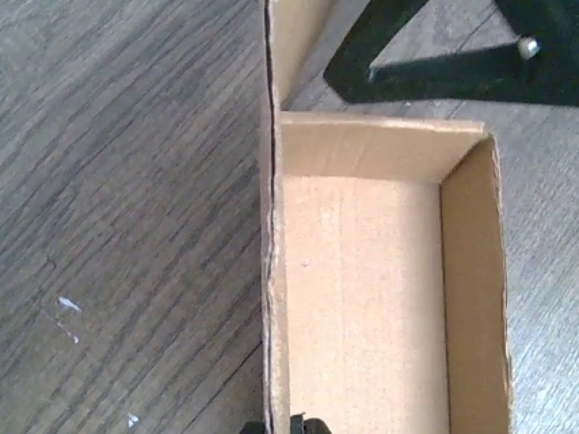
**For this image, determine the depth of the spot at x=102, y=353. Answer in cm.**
25 cm

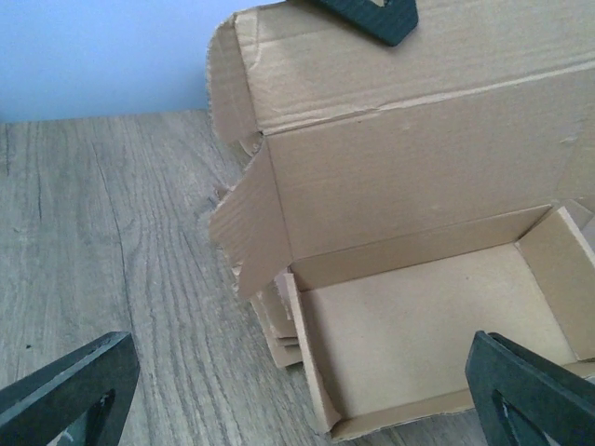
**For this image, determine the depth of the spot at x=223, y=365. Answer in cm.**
27 cm

